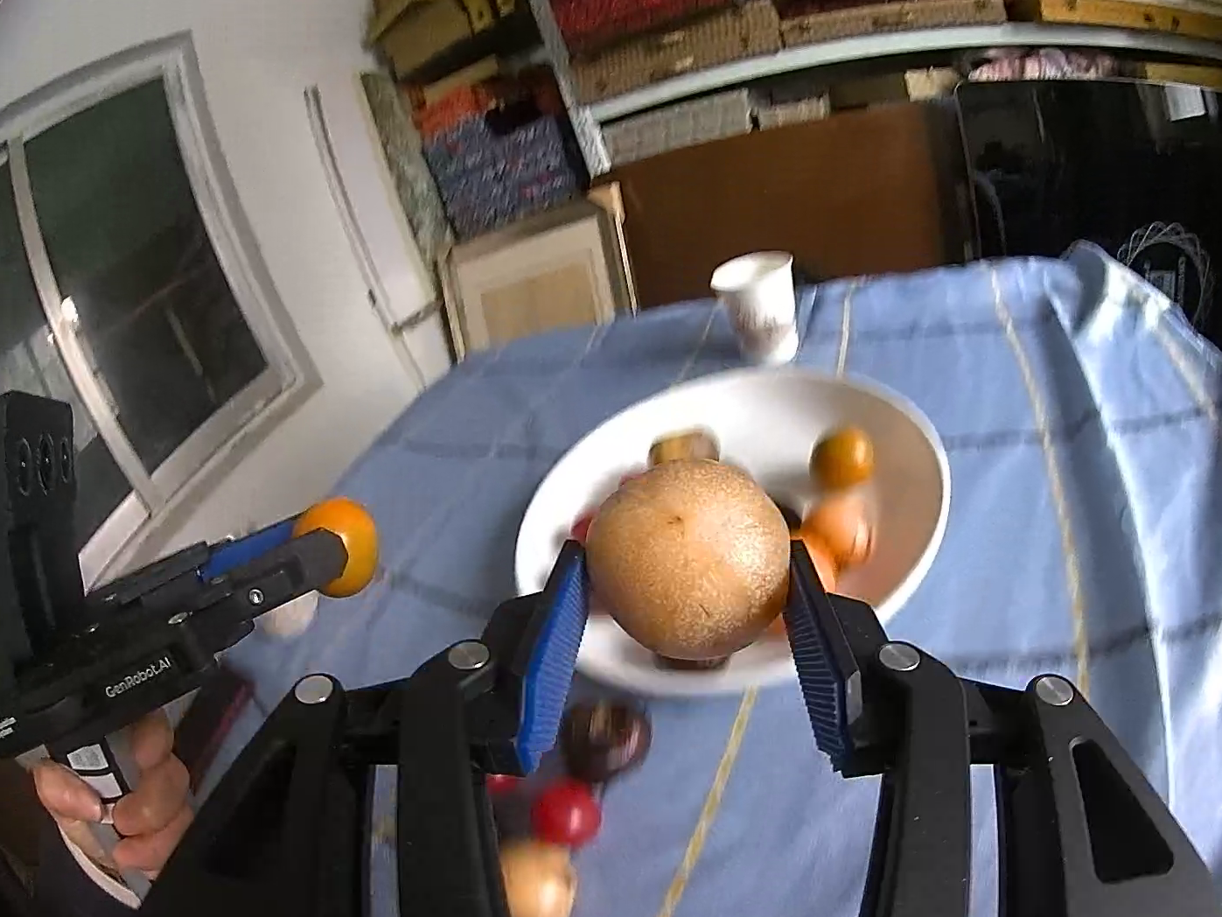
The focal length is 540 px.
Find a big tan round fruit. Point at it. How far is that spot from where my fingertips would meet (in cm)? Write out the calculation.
Where the fingertips would meet: at (692, 566), depth ≈ 12.9 cm
Big tan round fruit: at (690, 542), depth ≈ 10.5 cm
Ahead = object depth - fingertip depth = 10.5 - 12.9 = -2.4 cm
Right of the fingertips ≈ -0.1 cm
Down from the fingertips ≈ -1.2 cm
Total distance = √(ahead² + right² + down²) = √((-2.4)² + (-0.1)² + (-1.2)²) = 2.7 cm
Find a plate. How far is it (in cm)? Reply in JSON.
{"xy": [768, 419], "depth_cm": 39.2}
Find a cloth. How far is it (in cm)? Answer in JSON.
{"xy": [1137, 538], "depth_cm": 19.9}
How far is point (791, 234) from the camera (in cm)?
124.0
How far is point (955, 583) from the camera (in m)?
0.246
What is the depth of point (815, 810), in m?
0.174
